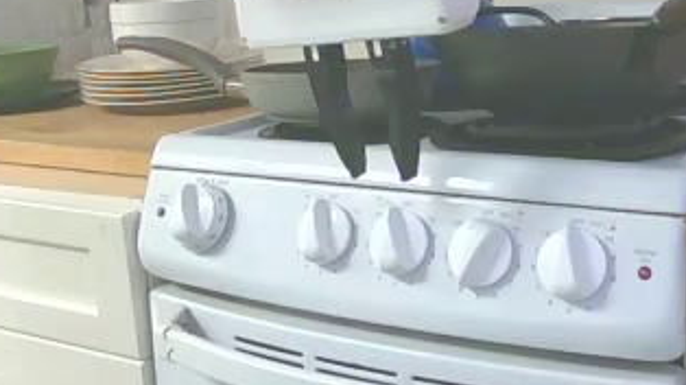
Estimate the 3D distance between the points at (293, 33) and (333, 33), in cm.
3.8
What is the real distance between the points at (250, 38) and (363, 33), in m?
0.114
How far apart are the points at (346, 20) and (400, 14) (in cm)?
4.8
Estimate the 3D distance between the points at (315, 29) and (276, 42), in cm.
4.5
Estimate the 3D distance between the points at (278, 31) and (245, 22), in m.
0.035
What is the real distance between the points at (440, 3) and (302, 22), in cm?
12.4
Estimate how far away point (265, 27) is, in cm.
62.2
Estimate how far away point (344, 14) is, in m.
0.570
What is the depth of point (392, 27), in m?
0.547
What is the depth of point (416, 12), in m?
0.531
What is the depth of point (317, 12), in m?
0.585
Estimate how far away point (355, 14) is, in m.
0.564
